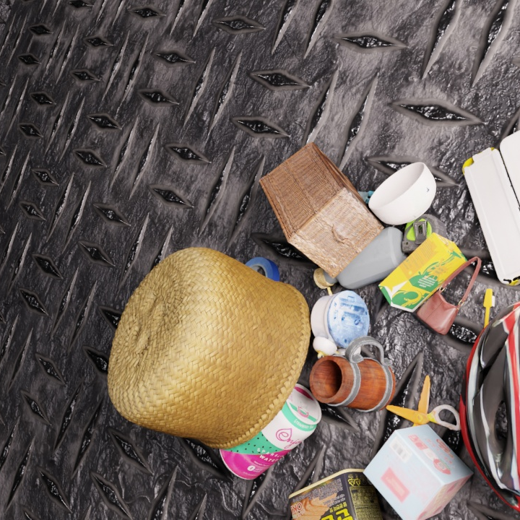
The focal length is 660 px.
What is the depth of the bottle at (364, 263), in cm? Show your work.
Edges: (330, 285), (401, 232)
Actual size ≈ 14.0 cm
Apparent size = √((401 - 330)² + (285 - 232)²) = 89 px
Depth = focal length × actual size / apparent size = 660 × 14.0 / 89 = 103.8 cm
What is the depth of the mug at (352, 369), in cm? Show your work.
Edges: (309, 378), (394, 378)
Actual size ≈ 12.4 cm
Apparent size = 394 - 309 = 85 px
Depth = focal length × actual size / apparent size = 660 × 12.4 / 85 = 96.3 cm
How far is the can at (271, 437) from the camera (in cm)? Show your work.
Edges: (230, 471), (314, 398)
Actual size ≈ 17.8 cm
Apparent size = √((314 - 230)² + (471 - 398)²) = 111 px
Depth = focal length × actual size / apparent size = 660 × 17.8 / 111 = 105.8 cm
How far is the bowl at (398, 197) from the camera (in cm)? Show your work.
Edges: (376, 216), (432, 174)
Actual size ≈ 10.6 cm
Apparent size = √((432 - 376)² + (216 - 174)²) = 70 px
Depth = focal length × actual size / apparent size = 660 × 10.6 / 70 = 99.9 cm
